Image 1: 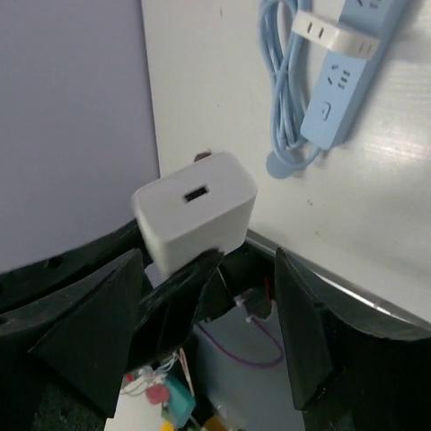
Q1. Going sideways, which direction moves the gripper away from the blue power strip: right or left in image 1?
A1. left

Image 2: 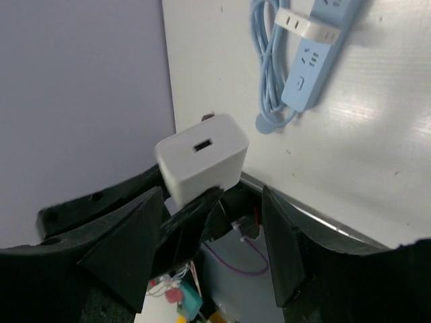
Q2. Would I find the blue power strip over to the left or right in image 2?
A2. right

